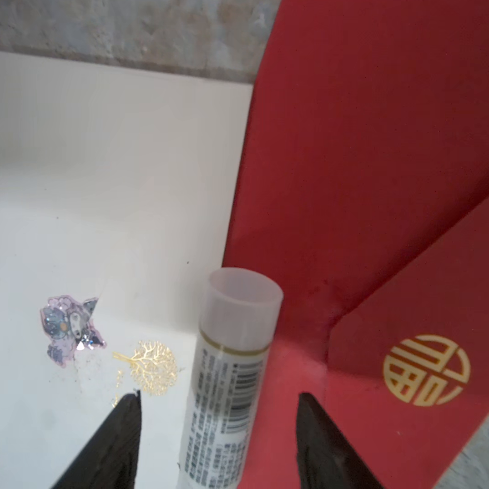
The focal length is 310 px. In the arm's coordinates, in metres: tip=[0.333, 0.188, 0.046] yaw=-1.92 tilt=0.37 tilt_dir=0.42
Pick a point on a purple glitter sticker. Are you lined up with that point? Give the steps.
Purple glitter sticker: at (67, 325)
Going straight down, the gripper lands at: (211, 401)
Error right in the image ≈ -0.071 m
Error up in the image ≈ 0.006 m
Image right, in the arm's axes = (cos(yaw), sin(yaw)) = (cos(-1.92), sin(-1.92)) = (-0.342, -0.940)
Image up, in the arm's axes = (-sin(yaw), cos(yaw)) = (0.940, -0.342)
Move = error right × image right + error up × image up = -0.071 × (-0.342, -0.940) + 0.006 × (0.940, -0.342) = (0.030, 0.065) m
Target = tip + move = (0.333, 0.188) + (0.030, 0.065) = (0.363, 0.253) m
Distance to move = √(0.030² + 0.065²) = 0.072 m
Lined up (within 0.02 m)? 0.072 ≥ 0.02, so no
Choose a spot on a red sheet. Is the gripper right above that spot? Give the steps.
Red sheet: at (440, 53)
Going straight down, the gripper lands at: (211, 401)
Error right in the image ≈ 0.060 m
Error up in the image ≈ 0.098 m
Image right, in the arm's axes = (cos(yaw), sin(yaw)) = (cos(-1.92), sin(-1.92)) = (-0.342, -0.940)
Image up, in the arm's axes = (-sin(yaw), cos(yaw)) = (0.940, -0.342)
Move = error right × image right + error up × image up = 0.060 × (-0.342, -0.940) + 0.098 × (0.940, -0.342) = (0.072, -0.090) m
Target = tip + move = (0.333, 0.188) + (0.072, -0.090) = (0.405, 0.098) m
Distance to move = √(0.072² + (-0.090)²) = 0.115 m
Lined up (within 0.02 m)? 0.115 ≥ 0.02, so no
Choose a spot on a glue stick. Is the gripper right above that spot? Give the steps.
Glue stick: at (243, 296)
Going straight down, the gripper lands at: (211, 401)
Error right in the image ≈ 0.009 m
Error up in the image ≈ 0.034 m
Image right, in the arm's axes = (cos(yaw), sin(yaw)) = (cos(-1.92), sin(-1.92)) = (-0.342, -0.940)
Image up, in the arm's axes = (-sin(yaw), cos(yaw)) = (0.940, -0.342)
Move = error right × image right + error up × image up = 0.009 × (-0.342, -0.940) + 0.034 × (0.940, -0.342) = (0.029, -0.020) m
Target = tip + move = (0.333, 0.188) + (0.029, -0.020) = (0.362, 0.168) m
Distance to move = √(0.029² + (-0.020)²) = 0.035 m
Lined up (within 0.02 m)? 0.035 ≥ 0.02, so no
